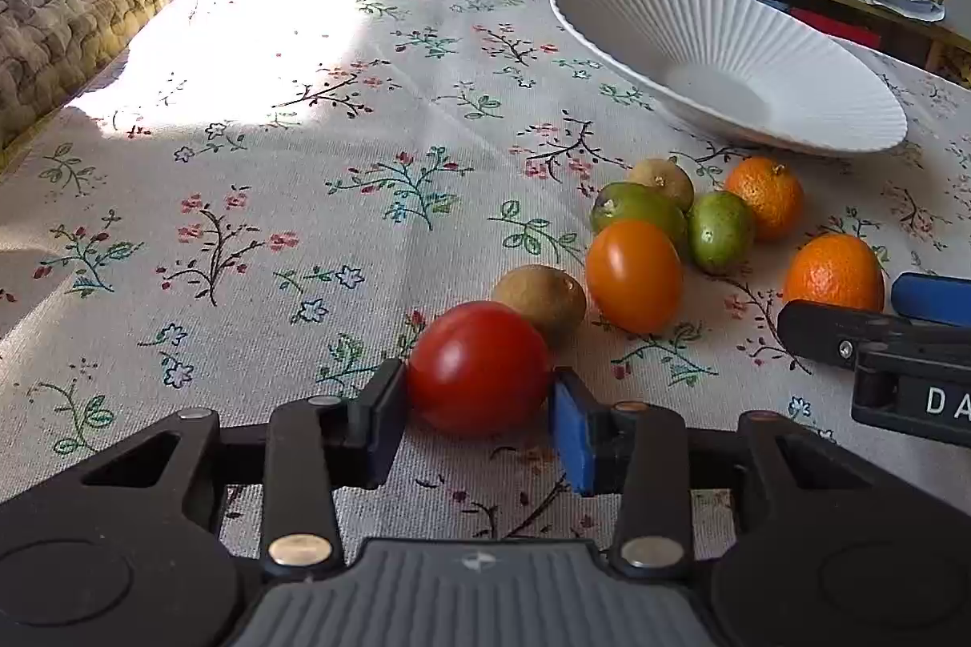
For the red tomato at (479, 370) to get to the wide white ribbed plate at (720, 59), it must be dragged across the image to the right.
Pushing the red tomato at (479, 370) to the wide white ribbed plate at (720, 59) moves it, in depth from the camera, farther
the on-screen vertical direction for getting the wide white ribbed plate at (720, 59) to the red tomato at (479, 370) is down
